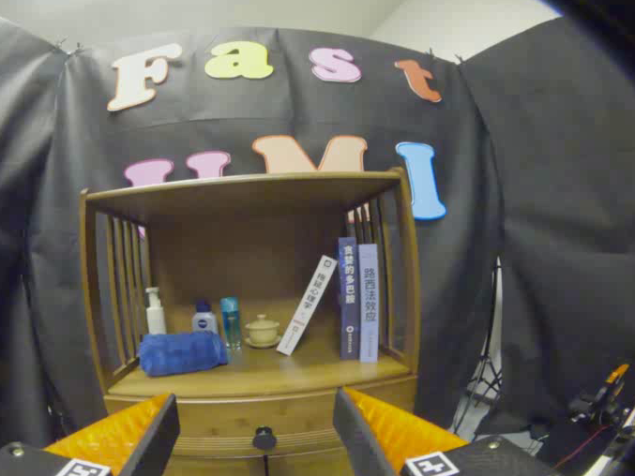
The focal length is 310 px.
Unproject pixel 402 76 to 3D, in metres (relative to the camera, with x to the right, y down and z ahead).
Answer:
(0.416, -0.832, 1.157)

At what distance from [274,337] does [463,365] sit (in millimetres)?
998

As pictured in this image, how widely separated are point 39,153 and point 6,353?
75.9 centimetres

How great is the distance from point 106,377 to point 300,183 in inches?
21.23

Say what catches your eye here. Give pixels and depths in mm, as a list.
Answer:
- wooden drawer (259, 422): 398 mm
- brown wooden cabinet (249, 370): 527 mm
- lidded cup (263, 331): 716 mm
- rolled blue towel (182, 352): 511 mm
- wooden countertop (306, 370): 526 mm

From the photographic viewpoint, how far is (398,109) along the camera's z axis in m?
1.12

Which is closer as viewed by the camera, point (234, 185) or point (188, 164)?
point (234, 185)

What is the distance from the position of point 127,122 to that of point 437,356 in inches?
63.31

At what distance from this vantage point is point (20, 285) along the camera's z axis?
56.4cm

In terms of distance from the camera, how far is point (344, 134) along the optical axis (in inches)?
41.19

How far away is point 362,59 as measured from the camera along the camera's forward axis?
111.9 cm

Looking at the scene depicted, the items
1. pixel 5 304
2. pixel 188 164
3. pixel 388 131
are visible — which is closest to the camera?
pixel 5 304

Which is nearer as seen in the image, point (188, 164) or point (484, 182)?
point (188, 164)

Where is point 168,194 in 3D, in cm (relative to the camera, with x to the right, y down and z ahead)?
(-27.2, -10.1, 52.2)

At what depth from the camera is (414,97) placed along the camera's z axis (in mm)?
1151

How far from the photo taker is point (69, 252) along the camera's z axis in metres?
0.73

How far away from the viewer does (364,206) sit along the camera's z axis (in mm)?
732

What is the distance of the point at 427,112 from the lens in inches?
45.51
